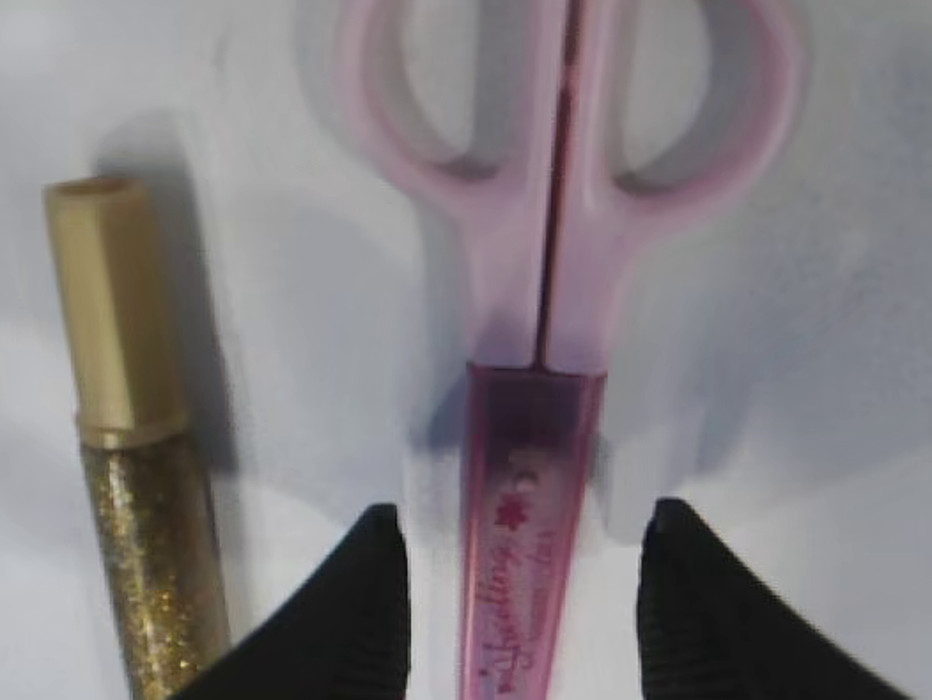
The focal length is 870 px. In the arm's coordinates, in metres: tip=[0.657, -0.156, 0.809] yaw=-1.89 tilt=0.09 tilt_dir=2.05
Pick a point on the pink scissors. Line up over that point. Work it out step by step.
Pink scissors: pixel (548, 380)
Spot straight below the gripper: (518, 521)
Gap right in the image ≈ 0.004 m
Gap up in the image ≈ 0.021 m
Image right, in the arm's axes = (cos(yaw), sin(yaw)) = (cos(-1.89), sin(-1.89)) = (-0.314, -0.949)
Image up, in the arm's axes = (-sin(yaw), cos(yaw)) = (0.949, -0.314)
Move = gap right × image right + gap up × image up = 0.004 × (-0.314, -0.949) + 0.021 × (0.949, -0.314) = (0.019, -0.010) m
New position = tip + move = (0.657, -0.156) + (0.019, -0.010) = (0.676, -0.166) m
Length of the move = √(0.019² + (-0.010)²) = 0.021 m
Lined up already (within 0.02 m)? 0.021 ≥ 0.02, so no
